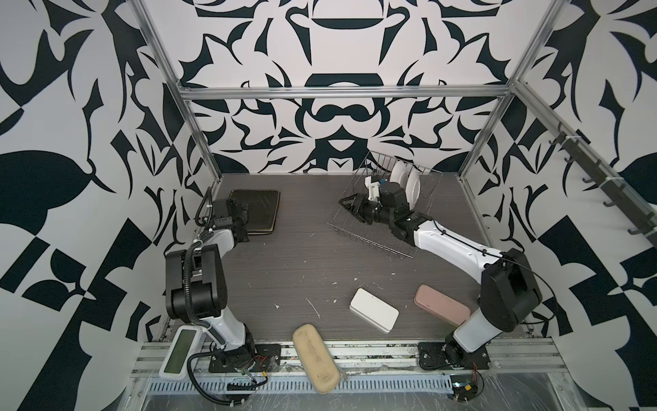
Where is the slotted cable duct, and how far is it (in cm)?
(436, 382), 71.9 cm
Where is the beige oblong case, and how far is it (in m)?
(320, 365), 0.707 m
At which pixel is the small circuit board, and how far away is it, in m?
(465, 387), 0.713 m
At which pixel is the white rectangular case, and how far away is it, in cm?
(378, 313), 79.2 cm
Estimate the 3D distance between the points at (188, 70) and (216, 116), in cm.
18.6
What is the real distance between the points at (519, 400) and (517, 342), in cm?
15.7
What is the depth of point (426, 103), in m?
1.024
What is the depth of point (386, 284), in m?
0.903
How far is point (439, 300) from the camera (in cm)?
84.6
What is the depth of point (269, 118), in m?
1.058
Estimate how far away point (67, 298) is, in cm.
55.4
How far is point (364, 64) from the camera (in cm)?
90.3
